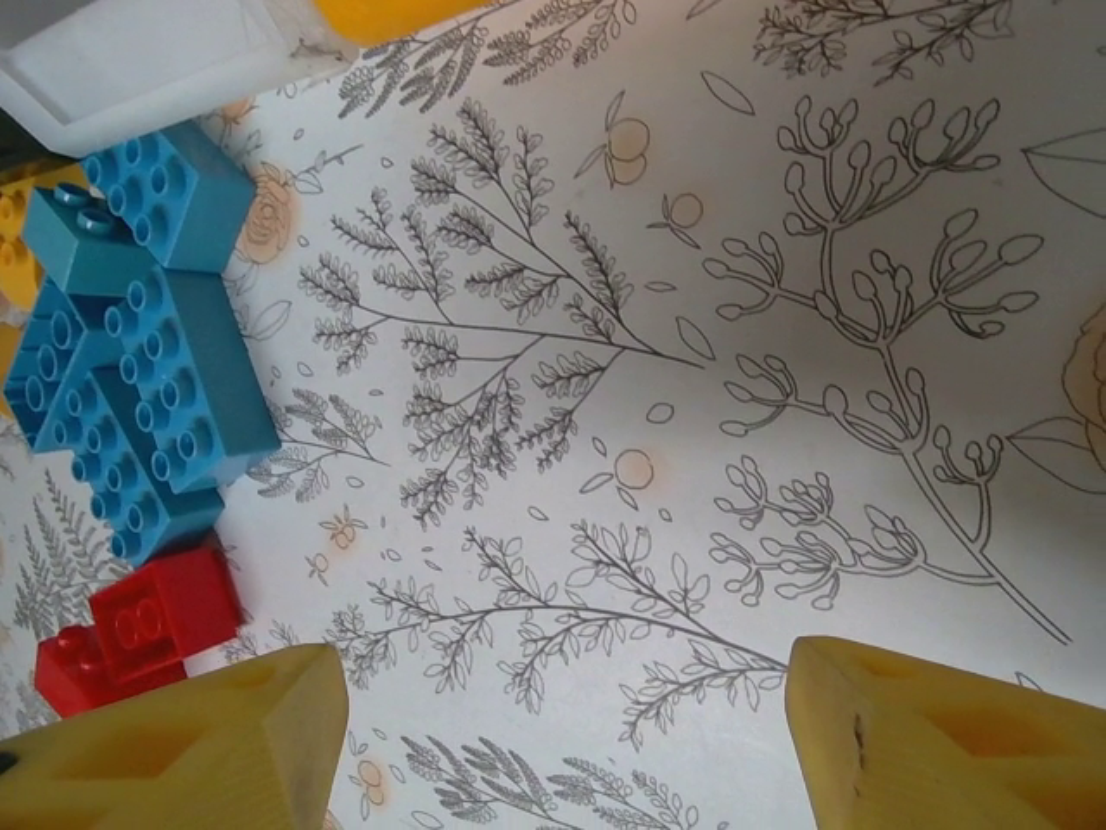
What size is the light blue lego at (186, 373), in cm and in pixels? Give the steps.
Real span ≈ 6.7 cm
Opposite edges: (150, 272), (225, 483)
Span in the image = √((225 - 150)² + (483 - 272)²) = 224 px
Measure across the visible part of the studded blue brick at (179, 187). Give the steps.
Real span ≈ 3.4 cm
Opposite edges: (135, 232), (218, 149)
Span in the image = √((218 - 135)² + (232 - 149)²) = 117 px
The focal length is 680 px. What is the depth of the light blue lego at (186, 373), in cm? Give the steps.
Depth = focal length · real span / span in the image = 680 · 6.7 / 224 = 20.3 cm
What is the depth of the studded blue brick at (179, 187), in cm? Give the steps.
Depth = focal length · real span / span in the image = 680 · 3.4 / 117 = 19.8 cm
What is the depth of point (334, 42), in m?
0.138
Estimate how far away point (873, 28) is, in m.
0.116
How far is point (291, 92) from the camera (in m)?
0.191
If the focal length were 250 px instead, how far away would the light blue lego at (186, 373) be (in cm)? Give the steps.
Depth = focal length · real span / span in the image = 250 · 6.7 / 224 = 7.5 cm
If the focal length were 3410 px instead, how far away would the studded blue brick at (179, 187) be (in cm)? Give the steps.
Depth = focal length · real span / span in the image = 3410 · 3.4 / 117 = 99.1 cm
